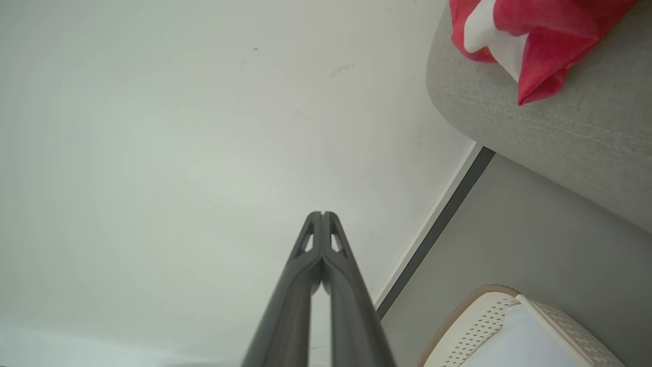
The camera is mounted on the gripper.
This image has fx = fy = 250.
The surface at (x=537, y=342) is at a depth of 358 millimetres.
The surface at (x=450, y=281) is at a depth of 639 millimetres.
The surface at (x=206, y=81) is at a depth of 477 millimetres.
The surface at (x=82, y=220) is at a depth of 592 millimetres.
